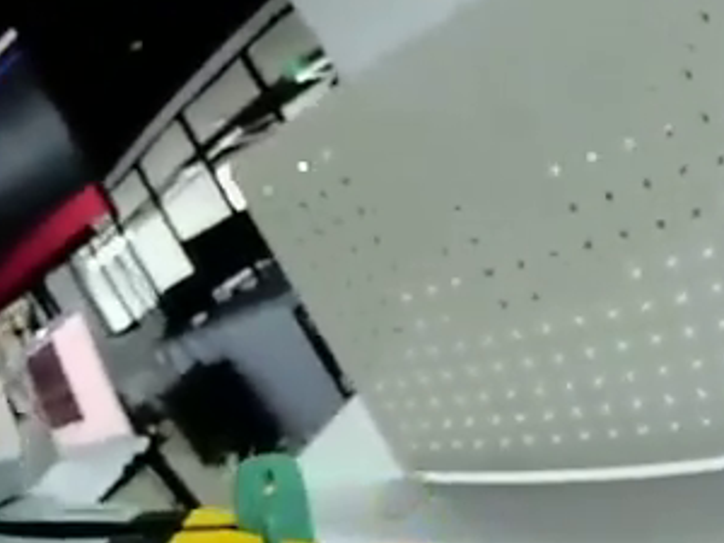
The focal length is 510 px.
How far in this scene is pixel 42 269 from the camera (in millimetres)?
634

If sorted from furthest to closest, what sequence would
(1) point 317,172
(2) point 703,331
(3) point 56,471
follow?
(3) point 56,471, (1) point 317,172, (2) point 703,331

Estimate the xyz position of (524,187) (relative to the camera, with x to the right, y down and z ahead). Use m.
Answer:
(0.106, -0.055, 0.317)

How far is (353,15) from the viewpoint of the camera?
2.62 metres

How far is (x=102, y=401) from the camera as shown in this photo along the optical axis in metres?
0.73

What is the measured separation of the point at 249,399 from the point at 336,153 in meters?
2.53

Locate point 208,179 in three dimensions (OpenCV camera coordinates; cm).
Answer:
(-144.3, -89.4, 468.5)

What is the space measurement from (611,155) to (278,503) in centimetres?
26.0

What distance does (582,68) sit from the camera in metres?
0.26

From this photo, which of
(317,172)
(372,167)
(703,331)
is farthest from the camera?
(317,172)

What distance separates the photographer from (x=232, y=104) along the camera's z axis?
4229 millimetres

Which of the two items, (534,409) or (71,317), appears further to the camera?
(71,317)

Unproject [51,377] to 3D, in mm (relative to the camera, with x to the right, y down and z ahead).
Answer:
(-568, 189, 803)

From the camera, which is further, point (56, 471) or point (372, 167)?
point (56, 471)

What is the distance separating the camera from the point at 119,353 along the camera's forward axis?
15.802 feet

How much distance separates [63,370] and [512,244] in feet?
2.55

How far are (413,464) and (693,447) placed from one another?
28.7cm

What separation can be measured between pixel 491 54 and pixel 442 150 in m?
0.08

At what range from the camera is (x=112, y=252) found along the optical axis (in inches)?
206.74

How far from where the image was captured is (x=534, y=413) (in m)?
0.39

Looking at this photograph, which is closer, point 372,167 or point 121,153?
point 372,167

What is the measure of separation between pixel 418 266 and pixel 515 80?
0.16 metres

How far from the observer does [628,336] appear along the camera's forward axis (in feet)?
1.04
